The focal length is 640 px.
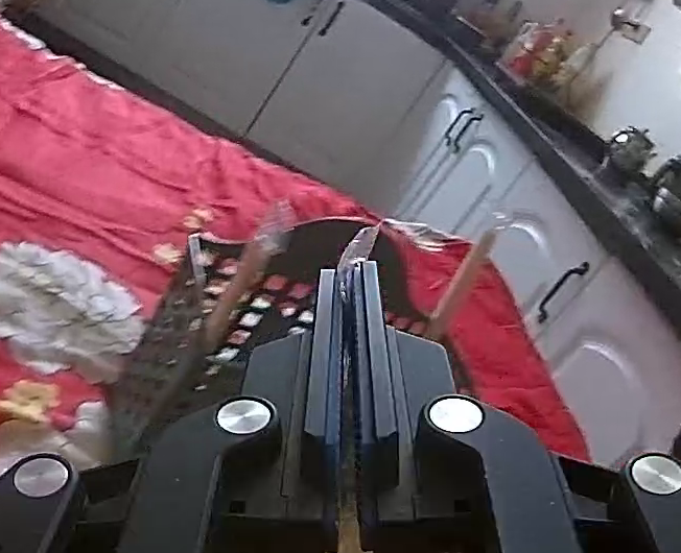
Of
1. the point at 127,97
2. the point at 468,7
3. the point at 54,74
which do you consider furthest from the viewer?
the point at 468,7

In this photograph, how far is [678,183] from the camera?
1.372m

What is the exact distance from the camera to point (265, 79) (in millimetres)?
1945

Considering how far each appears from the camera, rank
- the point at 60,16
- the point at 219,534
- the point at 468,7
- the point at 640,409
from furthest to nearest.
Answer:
the point at 468,7 → the point at 60,16 → the point at 640,409 → the point at 219,534

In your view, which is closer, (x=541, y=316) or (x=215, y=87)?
(x=541, y=316)

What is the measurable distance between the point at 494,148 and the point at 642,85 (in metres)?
0.823

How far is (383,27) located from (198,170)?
143.6cm

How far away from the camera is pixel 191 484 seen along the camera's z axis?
6.9cm

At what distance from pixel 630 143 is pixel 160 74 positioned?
1421 mm

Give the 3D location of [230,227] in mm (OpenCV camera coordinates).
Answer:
(-96, -41, 555)

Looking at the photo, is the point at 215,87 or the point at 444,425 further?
the point at 215,87

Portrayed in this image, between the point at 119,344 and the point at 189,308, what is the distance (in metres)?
0.116

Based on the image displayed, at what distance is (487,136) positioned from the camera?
149.1 centimetres

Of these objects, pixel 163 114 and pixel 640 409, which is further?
pixel 640 409

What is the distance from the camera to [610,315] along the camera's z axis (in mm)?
877

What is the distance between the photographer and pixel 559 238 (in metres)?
1.068

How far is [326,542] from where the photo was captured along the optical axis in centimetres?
7.1

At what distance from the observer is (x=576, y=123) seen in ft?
5.104

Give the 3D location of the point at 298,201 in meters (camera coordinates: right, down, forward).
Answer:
(-0.045, -0.080, 0.687)

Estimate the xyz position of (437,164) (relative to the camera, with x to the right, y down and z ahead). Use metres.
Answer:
(0.258, -0.295, 1.684)

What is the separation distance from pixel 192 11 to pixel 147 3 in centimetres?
14.7

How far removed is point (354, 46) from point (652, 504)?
1.968 metres

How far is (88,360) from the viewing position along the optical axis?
0.359 m
